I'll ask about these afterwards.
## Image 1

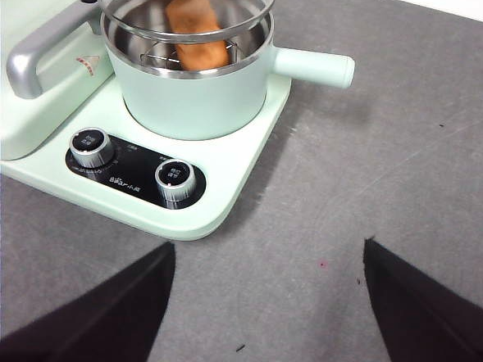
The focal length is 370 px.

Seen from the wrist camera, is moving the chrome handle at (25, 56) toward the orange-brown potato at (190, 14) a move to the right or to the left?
right
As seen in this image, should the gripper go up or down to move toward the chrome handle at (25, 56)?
up
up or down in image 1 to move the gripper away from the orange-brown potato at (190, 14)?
down
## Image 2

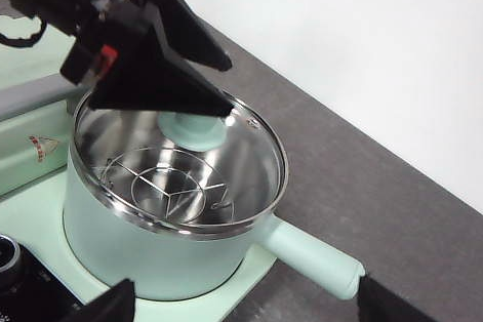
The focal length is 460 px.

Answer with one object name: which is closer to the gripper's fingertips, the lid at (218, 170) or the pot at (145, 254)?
pot
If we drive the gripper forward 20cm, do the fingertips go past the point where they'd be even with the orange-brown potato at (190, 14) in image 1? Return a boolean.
False
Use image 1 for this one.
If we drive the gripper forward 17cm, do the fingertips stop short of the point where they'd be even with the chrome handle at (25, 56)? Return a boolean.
True
